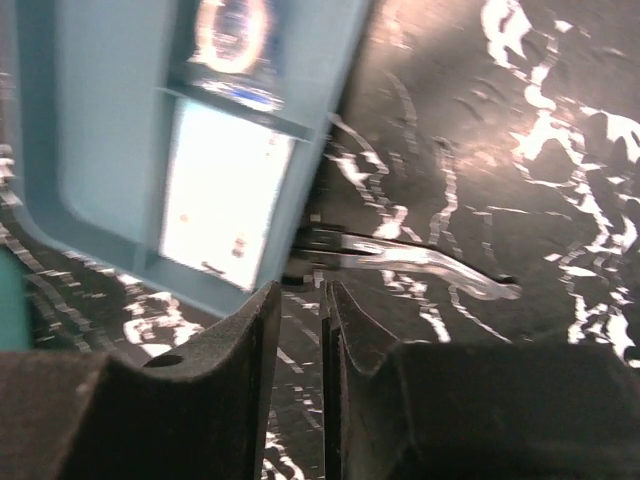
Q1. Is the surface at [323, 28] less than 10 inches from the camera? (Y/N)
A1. Y

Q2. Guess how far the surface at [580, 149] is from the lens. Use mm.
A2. Somewhere near 181 millimeters.

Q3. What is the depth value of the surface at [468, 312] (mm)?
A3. Roughly 227 millimeters.

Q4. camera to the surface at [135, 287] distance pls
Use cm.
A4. That's 26.6 centimeters.

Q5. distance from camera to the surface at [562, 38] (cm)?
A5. Close to 16.4 centimeters.

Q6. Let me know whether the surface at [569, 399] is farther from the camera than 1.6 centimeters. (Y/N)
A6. Y

